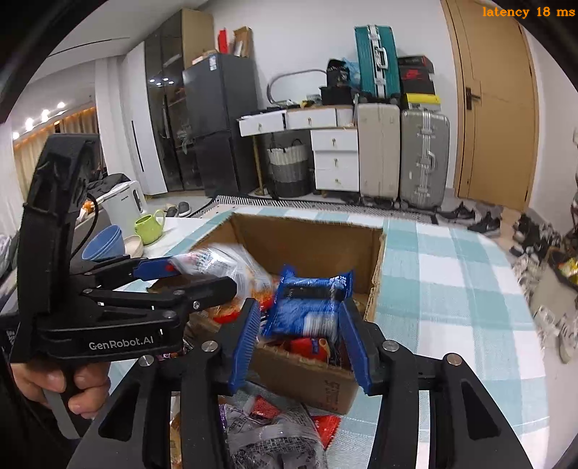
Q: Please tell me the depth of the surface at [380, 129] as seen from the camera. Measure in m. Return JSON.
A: {"estimate_m": 1.37}
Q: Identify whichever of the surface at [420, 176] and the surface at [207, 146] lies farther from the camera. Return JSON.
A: {"estimate": "surface at [207, 146]"}
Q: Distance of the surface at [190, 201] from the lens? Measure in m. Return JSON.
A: {"estimate_m": 2.40}
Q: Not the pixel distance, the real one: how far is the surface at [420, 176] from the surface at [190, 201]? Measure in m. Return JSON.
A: {"estimate_m": 2.42}
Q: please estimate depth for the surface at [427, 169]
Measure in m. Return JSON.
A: {"estimate_m": 1.38}
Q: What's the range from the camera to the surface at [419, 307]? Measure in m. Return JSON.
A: {"estimate_m": 0.27}
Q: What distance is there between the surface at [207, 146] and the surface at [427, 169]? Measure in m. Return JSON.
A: {"estimate_m": 2.05}
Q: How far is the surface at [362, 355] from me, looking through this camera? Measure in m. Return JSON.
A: {"estimate_m": 0.07}
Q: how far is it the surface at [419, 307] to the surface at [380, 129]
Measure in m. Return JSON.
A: {"estimate_m": 1.52}
